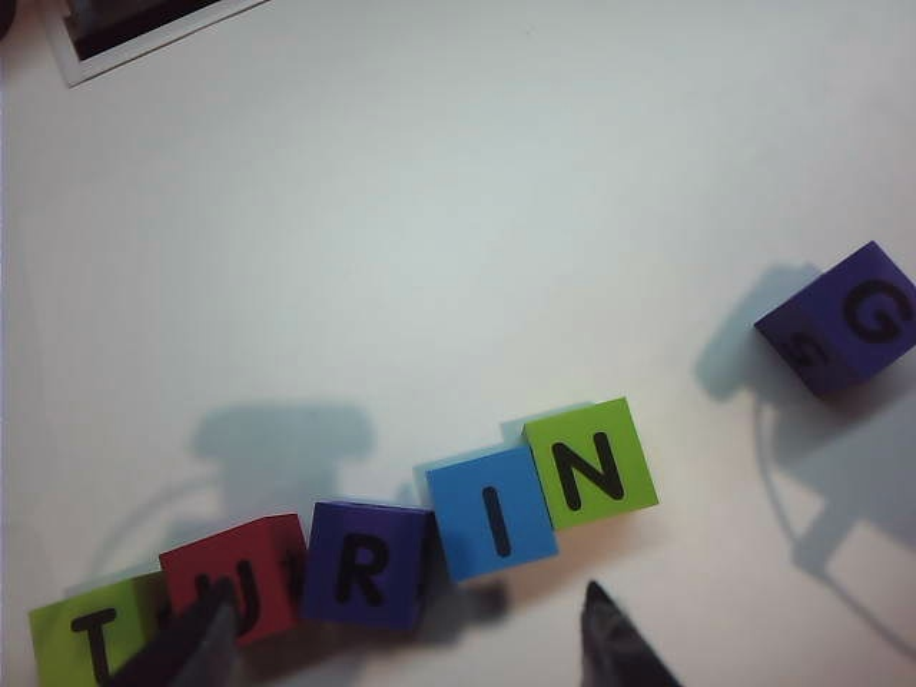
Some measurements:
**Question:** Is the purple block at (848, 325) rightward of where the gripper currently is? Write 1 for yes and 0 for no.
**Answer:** 1

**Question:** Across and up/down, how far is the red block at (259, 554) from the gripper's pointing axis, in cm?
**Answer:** 8.0 cm to the left / 12.9 cm down

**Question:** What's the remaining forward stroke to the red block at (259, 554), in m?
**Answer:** 0.130 m

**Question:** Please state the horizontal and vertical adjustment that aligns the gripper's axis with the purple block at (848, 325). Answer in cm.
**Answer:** 18.2 cm to the right / 5.9 cm down

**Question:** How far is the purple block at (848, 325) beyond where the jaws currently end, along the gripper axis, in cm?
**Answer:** 20.6 cm

